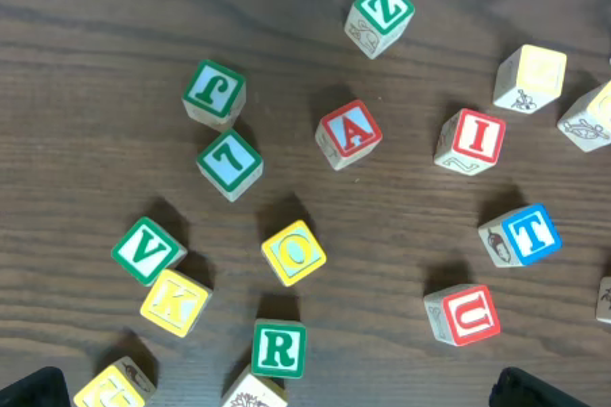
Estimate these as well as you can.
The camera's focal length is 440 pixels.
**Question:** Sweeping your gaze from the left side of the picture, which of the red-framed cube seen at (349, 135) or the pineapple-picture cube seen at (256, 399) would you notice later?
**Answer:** the red-framed cube

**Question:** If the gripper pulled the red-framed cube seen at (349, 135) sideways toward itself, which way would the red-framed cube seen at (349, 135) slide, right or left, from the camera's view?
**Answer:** left

